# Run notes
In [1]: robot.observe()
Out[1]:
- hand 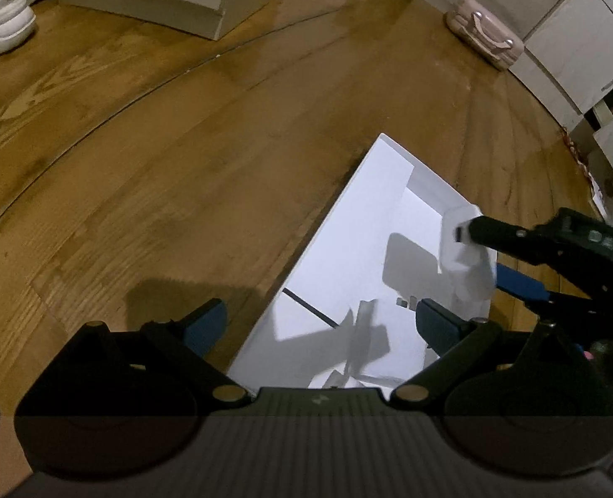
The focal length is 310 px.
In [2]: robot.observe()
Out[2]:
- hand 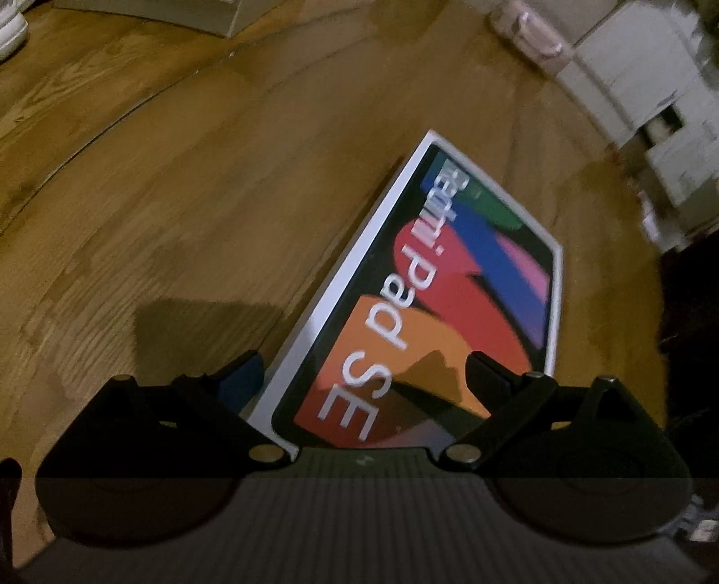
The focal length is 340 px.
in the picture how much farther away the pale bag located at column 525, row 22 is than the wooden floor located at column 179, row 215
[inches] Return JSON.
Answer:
{"answer_in": 19.0}
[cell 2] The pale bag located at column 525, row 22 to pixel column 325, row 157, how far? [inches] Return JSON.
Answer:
{"answer_in": 36.2}
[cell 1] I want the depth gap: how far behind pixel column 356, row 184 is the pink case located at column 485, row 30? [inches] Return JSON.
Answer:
{"answer_in": 17.2}
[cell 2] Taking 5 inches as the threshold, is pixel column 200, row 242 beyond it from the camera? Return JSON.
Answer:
{"answer": true}
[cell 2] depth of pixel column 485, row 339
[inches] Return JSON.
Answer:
{"answer_in": 8.3}
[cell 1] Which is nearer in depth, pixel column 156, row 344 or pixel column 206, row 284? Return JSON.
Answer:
{"answer": "pixel column 156, row 344"}
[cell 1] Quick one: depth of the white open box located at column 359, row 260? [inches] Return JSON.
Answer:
{"answer_in": 9.1}
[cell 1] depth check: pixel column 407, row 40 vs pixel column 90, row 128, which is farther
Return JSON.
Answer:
{"answer": "pixel column 407, row 40"}
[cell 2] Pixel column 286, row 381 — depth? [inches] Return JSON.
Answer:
{"answer_in": 5.8}
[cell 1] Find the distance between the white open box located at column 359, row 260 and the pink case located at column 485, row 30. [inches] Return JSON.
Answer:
{"answer_in": 38.8}
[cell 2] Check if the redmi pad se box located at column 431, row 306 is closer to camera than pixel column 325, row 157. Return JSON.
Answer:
{"answer": true}
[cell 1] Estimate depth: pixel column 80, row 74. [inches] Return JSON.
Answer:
{"answer_in": 9.1}
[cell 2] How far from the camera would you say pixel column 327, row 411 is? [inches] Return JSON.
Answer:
{"answer_in": 5.9}
